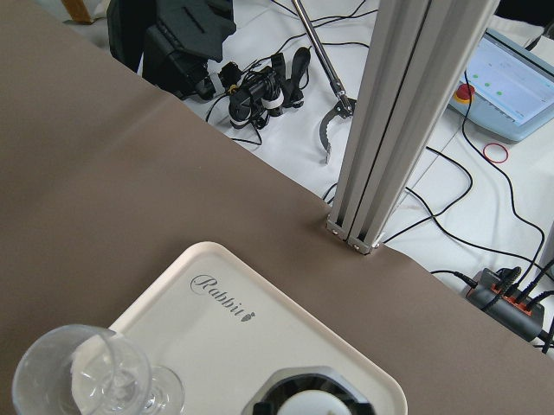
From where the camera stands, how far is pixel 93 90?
65.0 cm

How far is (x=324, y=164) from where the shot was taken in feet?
2.292

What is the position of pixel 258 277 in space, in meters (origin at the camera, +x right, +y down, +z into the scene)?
(-0.024, 0.086, 0.481)

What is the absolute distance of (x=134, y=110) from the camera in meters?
0.627

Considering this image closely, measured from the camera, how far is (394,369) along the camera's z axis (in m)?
0.437

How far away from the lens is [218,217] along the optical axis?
1.746 feet

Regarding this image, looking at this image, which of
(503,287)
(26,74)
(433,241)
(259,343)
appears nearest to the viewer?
(259,343)

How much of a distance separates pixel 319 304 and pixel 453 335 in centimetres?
15.4

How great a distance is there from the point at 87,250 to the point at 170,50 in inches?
14.54

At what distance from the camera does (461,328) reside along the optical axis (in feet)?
1.503

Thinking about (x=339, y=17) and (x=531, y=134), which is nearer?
(x=531, y=134)

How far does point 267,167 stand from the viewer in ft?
1.876

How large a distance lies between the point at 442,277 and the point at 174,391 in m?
0.401

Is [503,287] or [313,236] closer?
[313,236]

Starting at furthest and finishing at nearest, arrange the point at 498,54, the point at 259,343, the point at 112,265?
the point at 498,54
the point at 112,265
the point at 259,343

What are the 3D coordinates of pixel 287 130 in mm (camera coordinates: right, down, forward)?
(18, -140, 737)

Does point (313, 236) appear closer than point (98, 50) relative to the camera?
Yes

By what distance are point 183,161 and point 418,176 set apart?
1.290 feet

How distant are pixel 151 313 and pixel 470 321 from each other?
371 millimetres

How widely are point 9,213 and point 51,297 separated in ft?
0.485

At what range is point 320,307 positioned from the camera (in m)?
0.471

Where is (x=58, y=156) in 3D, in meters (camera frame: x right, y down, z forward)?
(-0.321, -0.074, 0.585)

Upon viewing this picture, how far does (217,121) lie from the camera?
2.463 ft
